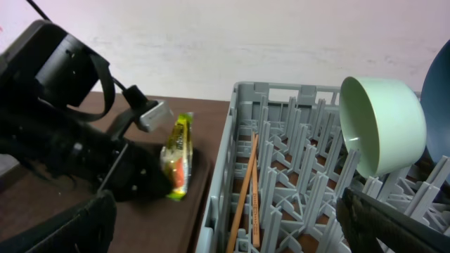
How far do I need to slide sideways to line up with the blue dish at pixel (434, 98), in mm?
Roughly 277 millimetres right.
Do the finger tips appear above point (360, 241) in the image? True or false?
True.
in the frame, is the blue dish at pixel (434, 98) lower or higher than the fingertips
The blue dish at pixel (434, 98) is higher in the frame.
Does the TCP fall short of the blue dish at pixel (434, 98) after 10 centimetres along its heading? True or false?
True.
